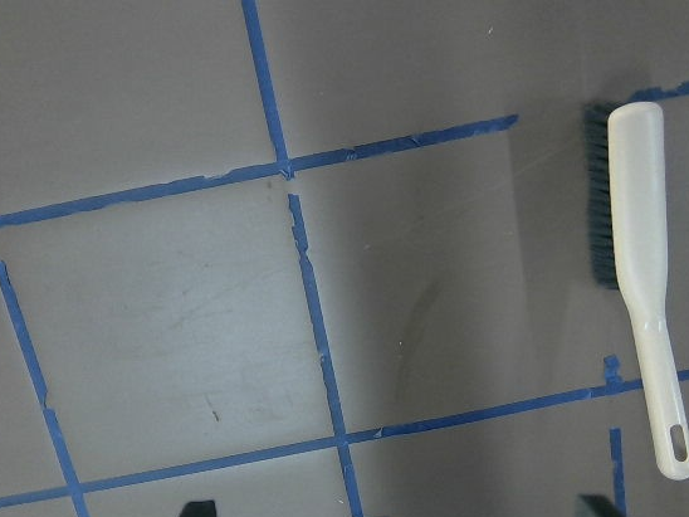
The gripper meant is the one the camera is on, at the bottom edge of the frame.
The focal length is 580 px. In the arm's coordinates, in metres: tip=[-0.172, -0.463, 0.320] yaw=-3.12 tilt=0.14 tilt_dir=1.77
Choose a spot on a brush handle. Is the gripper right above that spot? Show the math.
Brush handle: pixel (638, 122)
Spot straight below the gripper: (351, 277)
Error right in the picture ≈ 0.201 m
Error up in the picture ≈ 0.119 m
Picture right, in the arm's axes = (cos(yaw), sin(yaw)) = (cos(-3.12), sin(-3.12)) = (-1.000, -0.022)
Picture up, in the arm's axes = (-sin(yaw), cos(yaw)) = (0.022, -1.000)
Move = error right × picture right + error up × picture up = 0.201 × (-1.000, -0.022) + 0.119 × (0.022, -1.000) = (-0.198, -0.123) m
Goal = tip + move = (-0.172, -0.463) + (-0.198, -0.123) = (-0.370, -0.586) m
Distance to move = √((-0.198)² + (-0.123)²) = 0.233 m
Lined up (within 0.02 m)? 0.233 ≥ 0.02, so no
